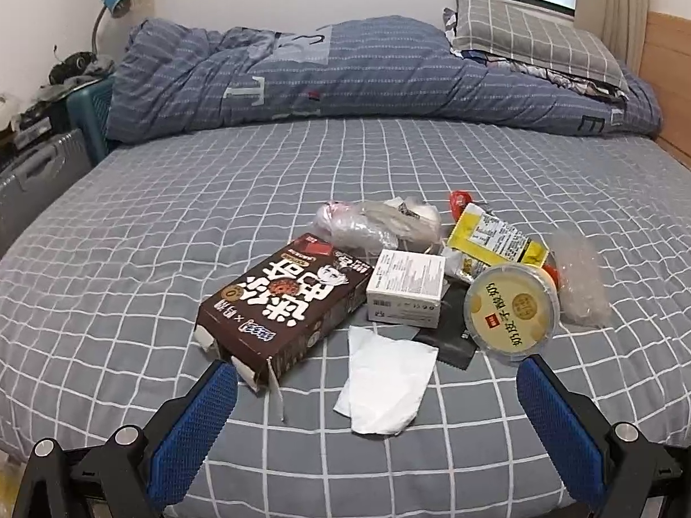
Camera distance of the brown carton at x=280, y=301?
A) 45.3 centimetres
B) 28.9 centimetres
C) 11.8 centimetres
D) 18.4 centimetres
B
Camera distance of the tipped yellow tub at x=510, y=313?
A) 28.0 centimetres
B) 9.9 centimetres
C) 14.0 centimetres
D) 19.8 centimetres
A
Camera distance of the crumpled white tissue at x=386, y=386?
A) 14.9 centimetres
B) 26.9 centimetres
B
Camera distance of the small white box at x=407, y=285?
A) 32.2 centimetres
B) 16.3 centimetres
A
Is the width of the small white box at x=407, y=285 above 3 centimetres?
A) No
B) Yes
B
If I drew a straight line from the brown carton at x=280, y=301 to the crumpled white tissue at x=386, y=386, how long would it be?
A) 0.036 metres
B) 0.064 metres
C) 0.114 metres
C
